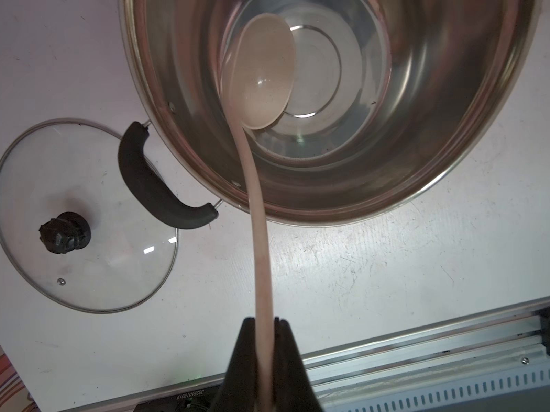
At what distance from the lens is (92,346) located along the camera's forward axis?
1.148ft

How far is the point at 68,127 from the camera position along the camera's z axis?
274 mm

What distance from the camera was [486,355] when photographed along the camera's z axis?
33.9 centimetres

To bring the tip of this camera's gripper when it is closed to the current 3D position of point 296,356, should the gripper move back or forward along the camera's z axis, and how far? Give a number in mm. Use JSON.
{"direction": "back", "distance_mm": 22}

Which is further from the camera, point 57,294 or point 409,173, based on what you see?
point 57,294

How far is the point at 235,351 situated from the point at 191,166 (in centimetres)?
12.4

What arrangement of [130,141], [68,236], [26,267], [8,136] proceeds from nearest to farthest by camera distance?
[130,141] → [68,236] → [8,136] → [26,267]

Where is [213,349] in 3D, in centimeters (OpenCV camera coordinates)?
(-9.4, 20.5, 35.2)

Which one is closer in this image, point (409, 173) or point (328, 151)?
point (409, 173)

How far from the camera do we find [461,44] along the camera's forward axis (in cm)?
19.0

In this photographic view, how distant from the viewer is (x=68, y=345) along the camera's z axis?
349mm

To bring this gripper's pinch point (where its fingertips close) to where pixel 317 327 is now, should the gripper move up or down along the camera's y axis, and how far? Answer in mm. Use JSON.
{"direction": "down", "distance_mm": 117}

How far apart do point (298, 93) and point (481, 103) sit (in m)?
0.168

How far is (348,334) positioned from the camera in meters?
0.344

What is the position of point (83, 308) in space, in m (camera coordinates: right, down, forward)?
(-0.281, 0.141, 0.331)

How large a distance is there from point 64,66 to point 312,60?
28.9 centimetres

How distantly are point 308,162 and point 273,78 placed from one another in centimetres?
9.9

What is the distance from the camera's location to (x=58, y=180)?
0.945 ft

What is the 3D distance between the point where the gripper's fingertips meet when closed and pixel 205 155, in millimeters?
137

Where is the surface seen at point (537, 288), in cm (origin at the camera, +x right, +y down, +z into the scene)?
(35.3, 10.5, 32.4)

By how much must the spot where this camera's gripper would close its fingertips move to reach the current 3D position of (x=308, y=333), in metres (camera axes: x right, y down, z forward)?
(0.052, 0.127, 0.249)

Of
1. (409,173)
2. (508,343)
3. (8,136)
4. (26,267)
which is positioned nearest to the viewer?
(409,173)

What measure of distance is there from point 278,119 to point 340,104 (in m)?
0.075

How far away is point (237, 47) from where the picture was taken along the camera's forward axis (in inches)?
7.41

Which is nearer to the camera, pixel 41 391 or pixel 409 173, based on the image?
pixel 409 173

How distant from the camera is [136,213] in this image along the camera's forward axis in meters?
0.298

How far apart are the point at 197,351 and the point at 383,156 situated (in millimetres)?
362
